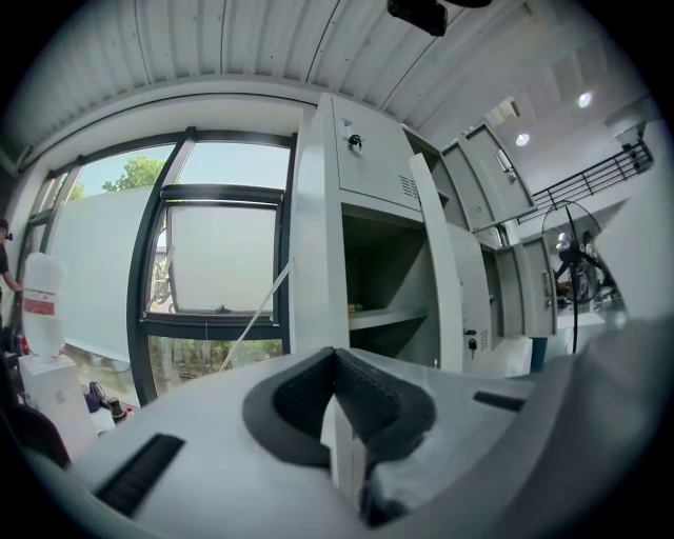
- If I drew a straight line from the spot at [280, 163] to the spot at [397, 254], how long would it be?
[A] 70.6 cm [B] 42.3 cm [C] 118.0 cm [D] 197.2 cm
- C
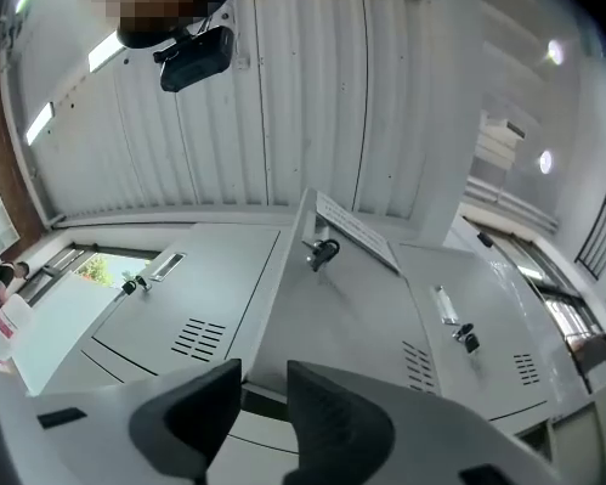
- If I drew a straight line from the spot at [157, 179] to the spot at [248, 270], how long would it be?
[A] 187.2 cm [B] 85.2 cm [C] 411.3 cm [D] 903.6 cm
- A
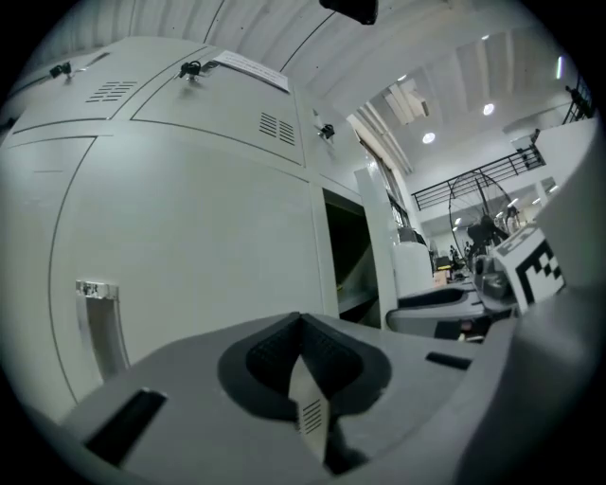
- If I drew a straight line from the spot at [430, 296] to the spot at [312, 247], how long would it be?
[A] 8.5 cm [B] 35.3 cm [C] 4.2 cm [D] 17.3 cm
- D
